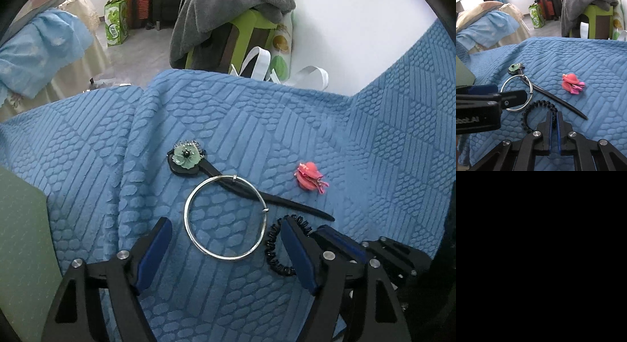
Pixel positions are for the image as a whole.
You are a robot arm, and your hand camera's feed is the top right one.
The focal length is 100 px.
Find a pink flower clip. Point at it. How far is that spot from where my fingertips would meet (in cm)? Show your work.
Where the fingertips would meet: pixel (553, 115), depth: about 12.9 cm
Pink flower clip: pixel (572, 83), depth: about 14.1 cm
Ahead = object depth - fingertip depth = 14.1 - 12.9 = 1.2 cm
Right of the fingertips: about 2.7 cm
Down from the fingertips: about -4.3 cm
Distance = sqrt(ahead^2 + right^2 + down^2) = sqrt(1.2^2 + 2.7^2 + (-4.3)^2) = 5.2 cm
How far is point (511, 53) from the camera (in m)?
0.209
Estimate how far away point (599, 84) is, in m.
0.151
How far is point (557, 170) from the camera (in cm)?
9.4
